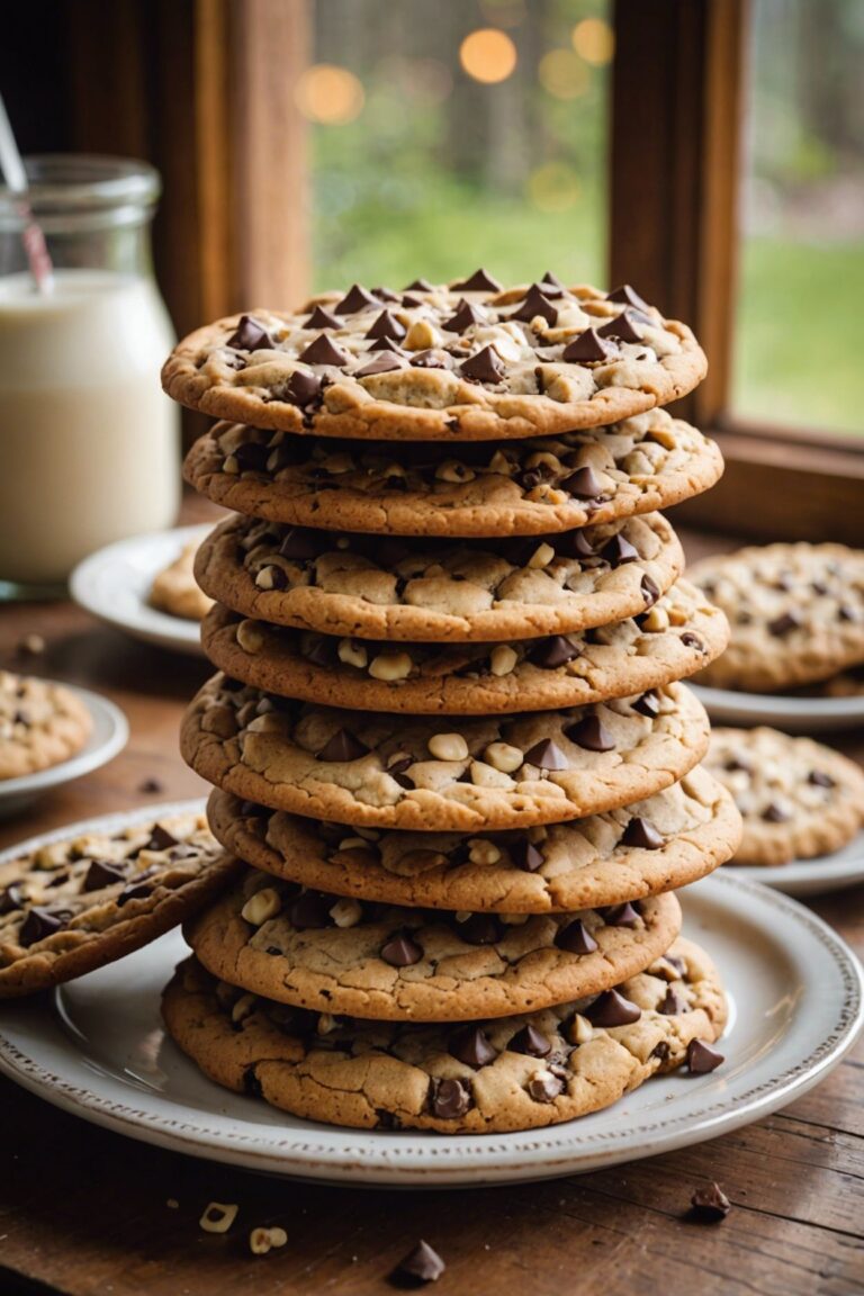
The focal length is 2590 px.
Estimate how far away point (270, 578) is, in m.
0.461
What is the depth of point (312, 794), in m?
0.455
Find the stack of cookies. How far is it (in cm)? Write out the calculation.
Position in the image: (448, 705)
Edges: (448, 290), (455, 1126)
Apparent size = √((455 − 448)² + (1126 − 290)²) = 836 px
True size ≈ 15.0 cm
Depth = focal length × true size ÷ apparent size = 2590 × 15.0 ÷ 836 = 46.5 cm
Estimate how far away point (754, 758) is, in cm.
61.2
